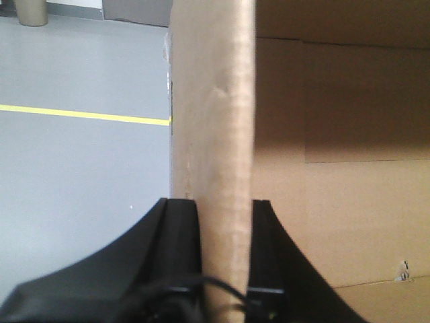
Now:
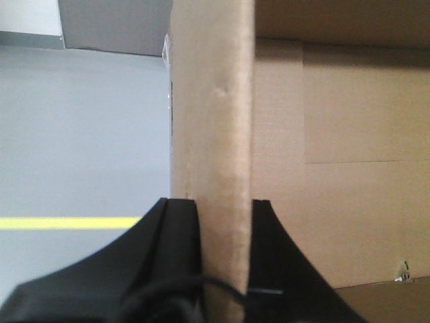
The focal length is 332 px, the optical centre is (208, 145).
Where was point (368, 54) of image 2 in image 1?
[367, 55]
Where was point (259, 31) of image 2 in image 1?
[258, 33]
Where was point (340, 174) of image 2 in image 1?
[339, 174]
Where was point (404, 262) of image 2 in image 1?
[404, 261]
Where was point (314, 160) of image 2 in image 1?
[313, 160]
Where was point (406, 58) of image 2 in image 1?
[405, 59]
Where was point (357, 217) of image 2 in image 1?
[355, 217]
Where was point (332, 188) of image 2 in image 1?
[331, 188]
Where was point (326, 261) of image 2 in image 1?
[325, 261]
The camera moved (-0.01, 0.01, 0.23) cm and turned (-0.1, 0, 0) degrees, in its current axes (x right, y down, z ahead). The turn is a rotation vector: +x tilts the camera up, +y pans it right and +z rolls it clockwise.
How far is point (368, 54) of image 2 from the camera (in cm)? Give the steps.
Same point in image 1: (367, 55)
Lens distortion: small
With the camera's turn undone = (367, 55) rotated by (0.1, 0, 0) degrees = (367, 54)
Disparity in x = 367 − 368 = -1 px, too small to triangulate
Estimated depth ≈ 37.3 cm
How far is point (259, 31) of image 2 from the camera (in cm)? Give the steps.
Same point in image 1: (258, 33)
Lens distortion: small
With the camera's turn undone = (258, 33) rotated by (0.1, 0, 0) degrees = (258, 32)
Disparity in x = 258 − 259 = -1 px, too small to triangulate
Estimated depth ≈ 34.0 cm
